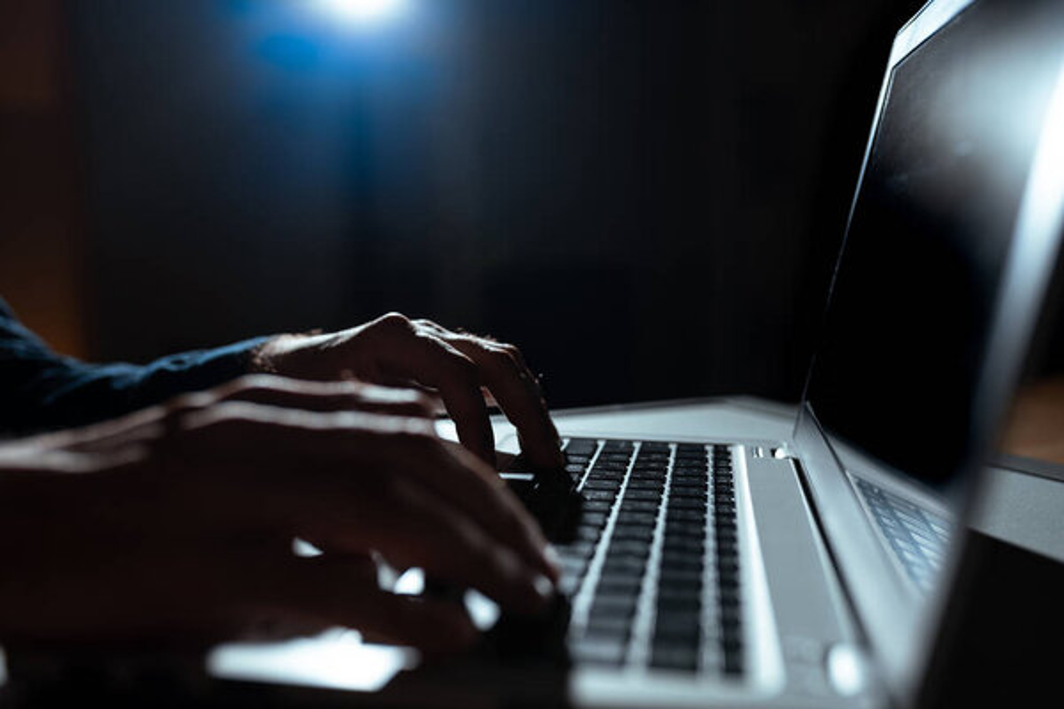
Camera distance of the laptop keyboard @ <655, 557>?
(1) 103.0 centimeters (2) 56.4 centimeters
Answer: 2
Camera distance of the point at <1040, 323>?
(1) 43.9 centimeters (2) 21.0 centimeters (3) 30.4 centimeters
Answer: 1
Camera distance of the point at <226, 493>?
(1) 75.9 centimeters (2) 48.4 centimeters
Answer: 2
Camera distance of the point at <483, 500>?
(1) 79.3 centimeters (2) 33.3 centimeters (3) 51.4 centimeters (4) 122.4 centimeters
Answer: 3
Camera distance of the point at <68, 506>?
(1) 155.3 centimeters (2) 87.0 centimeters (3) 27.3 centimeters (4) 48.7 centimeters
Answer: 4
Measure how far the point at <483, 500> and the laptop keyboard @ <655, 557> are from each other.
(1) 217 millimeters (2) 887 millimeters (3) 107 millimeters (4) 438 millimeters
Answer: 3
